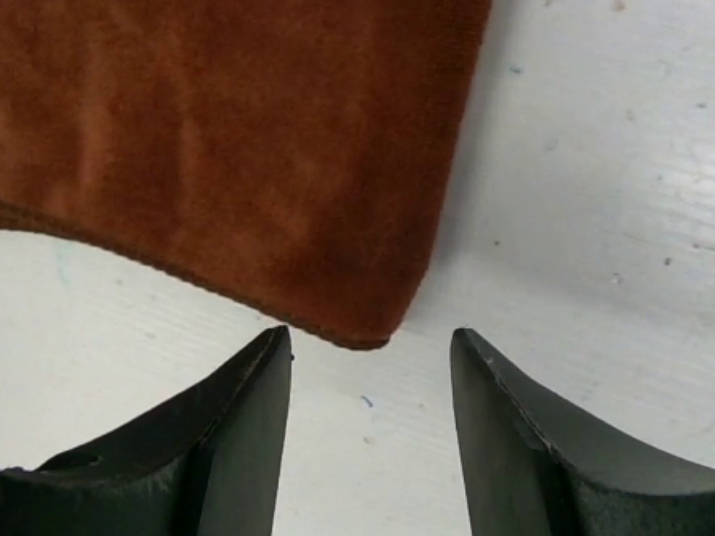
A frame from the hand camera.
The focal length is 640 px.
Q: Looking at this photo, what's the depth of the spot at column 190, row 218?
1: 6 centimeters
2: 19 centimeters
3: 10 centimeters
A: 2
Q: farther from camera: the spot at column 279, row 374 or the spot at column 500, row 435?
1: the spot at column 500, row 435
2: the spot at column 279, row 374
A: 2
Q: Tell me the distance from the viewpoint to the spot at column 376, row 340.
1: 12 centimeters
2: 20 centimeters
3: 8 centimeters
A: 2
